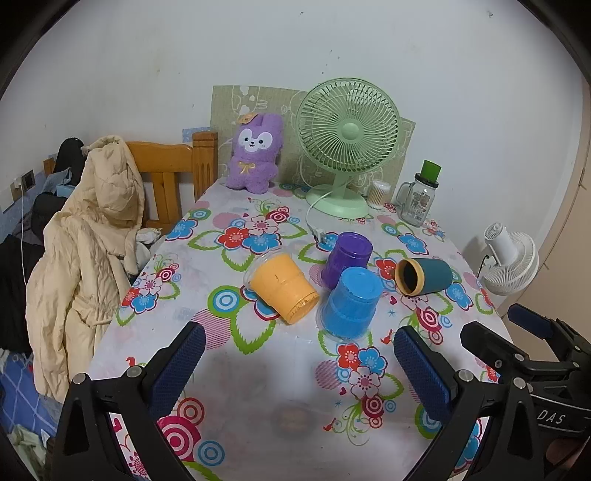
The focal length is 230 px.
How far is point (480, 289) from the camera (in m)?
0.408
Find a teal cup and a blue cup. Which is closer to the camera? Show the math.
Teal cup: at (407, 274), depth ≈ 38.0 cm
Blue cup: at (347, 313), depth ≈ 25.2 cm
Depths: 25.2 < 38.0
Closer: blue cup
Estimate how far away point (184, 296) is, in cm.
29.1
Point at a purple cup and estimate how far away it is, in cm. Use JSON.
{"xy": [351, 251], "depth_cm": 30.0}
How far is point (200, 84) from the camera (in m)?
0.469
